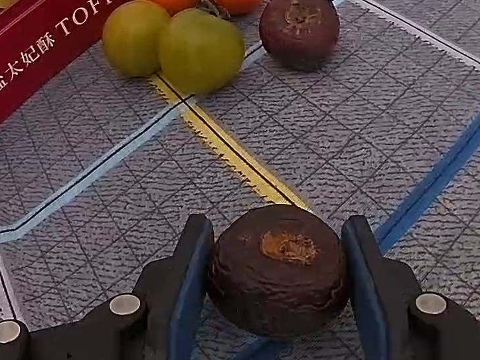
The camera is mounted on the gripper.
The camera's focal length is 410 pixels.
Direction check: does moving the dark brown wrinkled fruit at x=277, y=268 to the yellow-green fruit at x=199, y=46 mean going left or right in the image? Left.
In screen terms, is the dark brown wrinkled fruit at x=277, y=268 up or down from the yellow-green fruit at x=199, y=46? Down.
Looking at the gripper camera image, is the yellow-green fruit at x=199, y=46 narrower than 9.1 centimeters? Yes.
